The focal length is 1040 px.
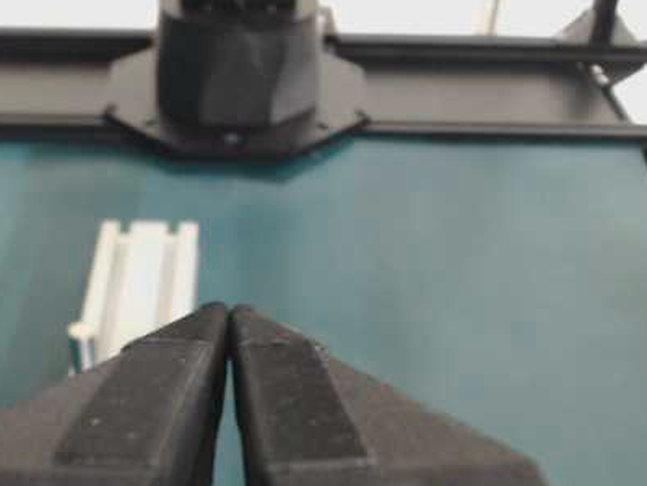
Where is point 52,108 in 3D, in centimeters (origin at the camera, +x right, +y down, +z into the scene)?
(-20.3, -10.1, 76.9)

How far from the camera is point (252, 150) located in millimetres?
714

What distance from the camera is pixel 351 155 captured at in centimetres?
76.5

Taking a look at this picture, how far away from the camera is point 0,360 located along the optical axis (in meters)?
0.520

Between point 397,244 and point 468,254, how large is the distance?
4.4 centimetres

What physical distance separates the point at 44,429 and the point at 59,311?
476 millimetres

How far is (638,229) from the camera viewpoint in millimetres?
676

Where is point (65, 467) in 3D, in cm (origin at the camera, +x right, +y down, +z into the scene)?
(-2.2, 1.9, 8.8)

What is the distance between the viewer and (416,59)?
37.34 inches

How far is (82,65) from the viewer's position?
852mm

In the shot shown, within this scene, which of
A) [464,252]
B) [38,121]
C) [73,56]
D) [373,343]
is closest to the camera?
[373,343]

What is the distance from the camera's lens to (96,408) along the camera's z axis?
0.350 feet

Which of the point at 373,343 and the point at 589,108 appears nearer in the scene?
the point at 373,343

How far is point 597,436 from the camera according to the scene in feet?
1.623

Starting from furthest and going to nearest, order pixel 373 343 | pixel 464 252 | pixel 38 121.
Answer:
pixel 38 121
pixel 464 252
pixel 373 343

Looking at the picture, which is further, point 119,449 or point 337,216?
point 337,216

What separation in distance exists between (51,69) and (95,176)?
172mm

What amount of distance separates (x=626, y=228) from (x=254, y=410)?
59.8cm

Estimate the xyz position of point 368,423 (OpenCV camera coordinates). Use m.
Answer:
(0.005, 0.019, 0.107)

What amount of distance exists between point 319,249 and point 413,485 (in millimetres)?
550

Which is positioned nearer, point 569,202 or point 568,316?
point 568,316

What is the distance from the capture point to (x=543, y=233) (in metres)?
0.668

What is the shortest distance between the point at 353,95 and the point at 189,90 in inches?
5.62
